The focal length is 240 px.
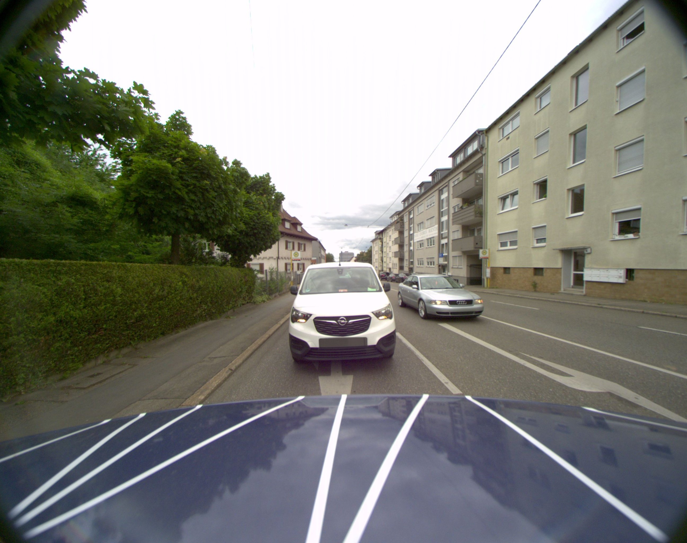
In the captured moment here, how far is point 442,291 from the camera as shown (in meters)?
8.30

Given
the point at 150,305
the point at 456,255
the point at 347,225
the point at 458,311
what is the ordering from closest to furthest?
1. the point at 150,305
2. the point at 458,311
3. the point at 456,255
4. the point at 347,225

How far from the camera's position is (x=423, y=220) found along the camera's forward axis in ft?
118

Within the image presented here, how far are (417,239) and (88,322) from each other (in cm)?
3904

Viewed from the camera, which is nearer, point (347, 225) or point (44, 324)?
point (44, 324)

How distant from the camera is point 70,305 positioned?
332 centimetres

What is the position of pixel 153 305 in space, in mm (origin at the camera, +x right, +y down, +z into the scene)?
(-3767, 617, 4750)

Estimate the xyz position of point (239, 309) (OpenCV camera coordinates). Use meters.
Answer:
(-4.10, 1.37, 9.41)

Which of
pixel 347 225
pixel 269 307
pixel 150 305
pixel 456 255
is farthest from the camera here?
pixel 347 225

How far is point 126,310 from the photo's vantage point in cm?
417

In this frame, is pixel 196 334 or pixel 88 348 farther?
pixel 196 334

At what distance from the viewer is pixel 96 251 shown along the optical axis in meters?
8.12

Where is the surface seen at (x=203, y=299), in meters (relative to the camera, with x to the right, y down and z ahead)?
(-3.82, 0.69, 6.51)

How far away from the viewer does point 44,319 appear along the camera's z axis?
303cm

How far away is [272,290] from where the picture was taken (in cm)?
1452

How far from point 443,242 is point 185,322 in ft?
96.1

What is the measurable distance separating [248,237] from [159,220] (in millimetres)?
4153

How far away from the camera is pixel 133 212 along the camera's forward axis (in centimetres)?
502

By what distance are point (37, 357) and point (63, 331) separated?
0.36 m

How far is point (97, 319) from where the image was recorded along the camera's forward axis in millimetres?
3661

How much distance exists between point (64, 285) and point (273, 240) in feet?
25.4

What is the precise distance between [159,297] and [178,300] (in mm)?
608

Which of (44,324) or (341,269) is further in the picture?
(341,269)
